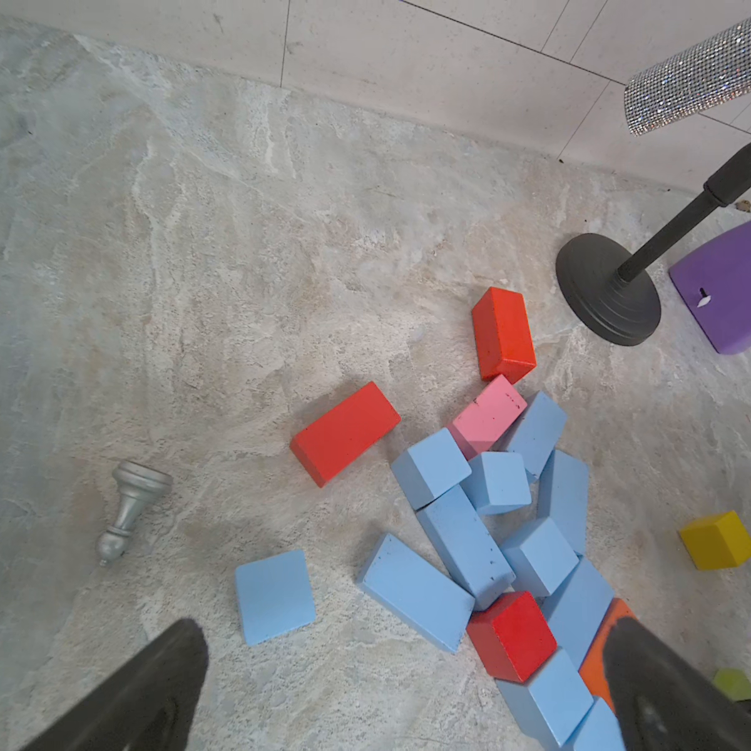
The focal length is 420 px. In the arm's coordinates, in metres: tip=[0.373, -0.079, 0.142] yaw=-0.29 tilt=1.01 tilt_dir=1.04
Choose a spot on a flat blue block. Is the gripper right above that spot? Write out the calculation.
Flat blue block: pixel (276, 594)
Going straight down, the gripper lands at: (309, 635)
Gap right in the image ≈ -0.020 m
Gap up in the image ≈ 0.014 m
Image right, in the arm's axes = (cos(yaw), sin(yaw)) = (cos(-0.29), sin(-0.29)) = (0.958, -0.286)
Image up, in the arm's axes = (-sin(yaw), cos(yaw)) = (0.286, 0.958)
Move = gap right × image right + gap up × image up = -0.020 × (0.958, -0.286) + 0.014 × (0.286, 0.958) = (-0.015, 0.019) m
New position = tip + move = (0.373, -0.079) + (-0.015, 0.019) = (0.358, -0.060) m
Distance to move = √((-0.015)² + 0.019²) = 0.024 m
Lined up (within 0.02 m)? 0.024 ≥ 0.02, so no
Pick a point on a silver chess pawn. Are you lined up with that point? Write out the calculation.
Silver chess pawn: pixel (129, 514)
Going straight down, the gripper lands at: (309, 635)
Gap right in the image ≈ -0.085 m
Gap up in the image ≈ 0.044 m
Image right, in the arm's axes = (cos(yaw), sin(yaw)) = (cos(-0.29), sin(-0.29)) = (0.958, -0.286)
Image up, in the arm's axes = (-sin(yaw), cos(yaw)) = (0.286, 0.958)
Move = gap right × image right + gap up × image up = -0.085 × (0.958, -0.286) + 0.044 × (0.286, 0.958) = (-0.069, 0.066) m
New position = tip + move = (0.373, -0.079) + (-0.069, 0.066) = (0.304, -0.013) m
Distance to move = √((-0.069)² + 0.066²) = 0.095 m
Lined up (within 0.02 m)? 0.095 ≥ 0.02, so no
